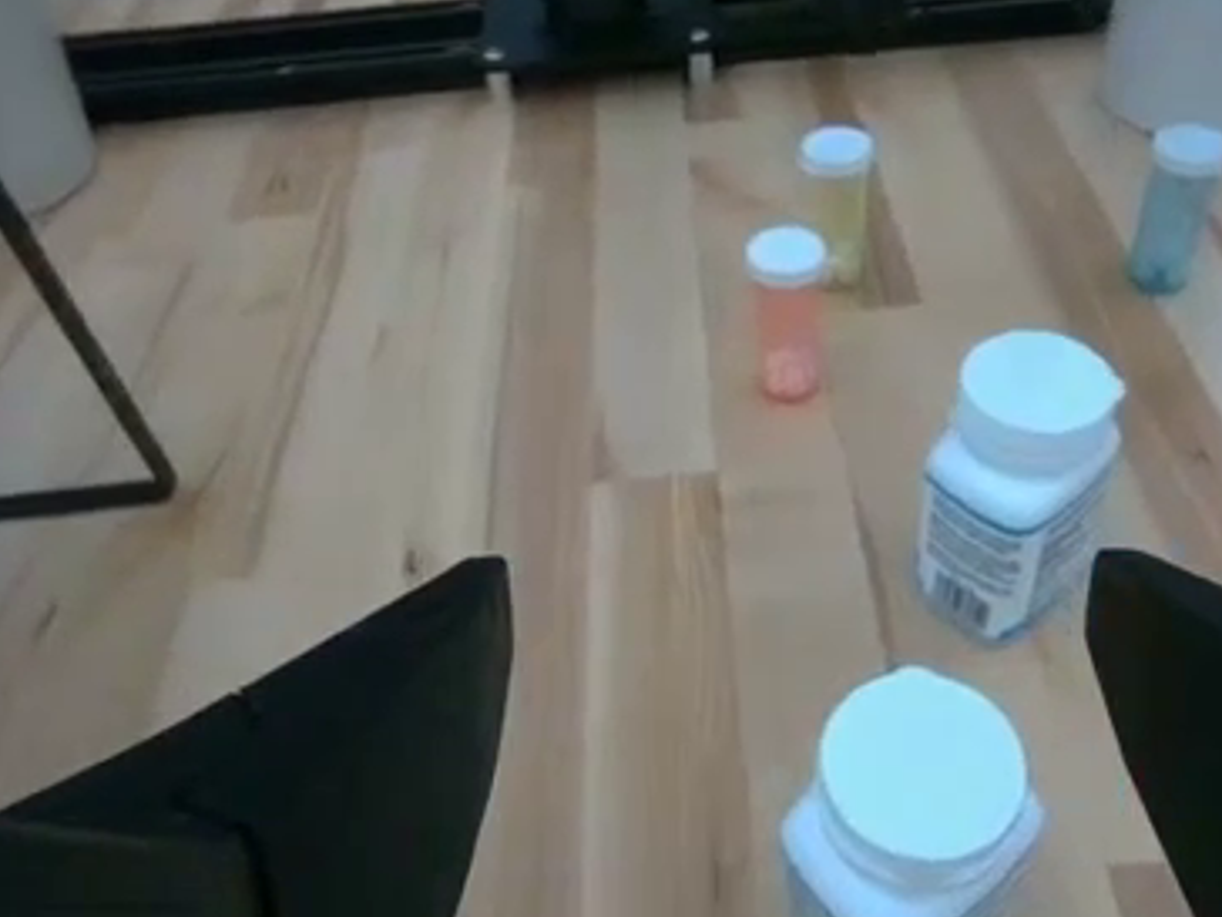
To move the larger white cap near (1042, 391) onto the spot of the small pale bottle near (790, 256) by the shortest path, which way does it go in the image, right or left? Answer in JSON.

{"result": "left"}

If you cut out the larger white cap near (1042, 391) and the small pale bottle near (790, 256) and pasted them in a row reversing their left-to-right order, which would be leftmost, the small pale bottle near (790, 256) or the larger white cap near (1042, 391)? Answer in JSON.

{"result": "the larger white cap"}

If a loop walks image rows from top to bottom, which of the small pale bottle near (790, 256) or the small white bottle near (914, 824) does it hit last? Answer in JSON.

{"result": "the small white bottle"}

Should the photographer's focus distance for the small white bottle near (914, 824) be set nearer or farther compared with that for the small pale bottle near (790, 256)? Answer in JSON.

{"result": "nearer"}

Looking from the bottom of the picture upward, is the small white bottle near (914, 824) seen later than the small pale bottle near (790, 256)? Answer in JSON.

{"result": "no"}

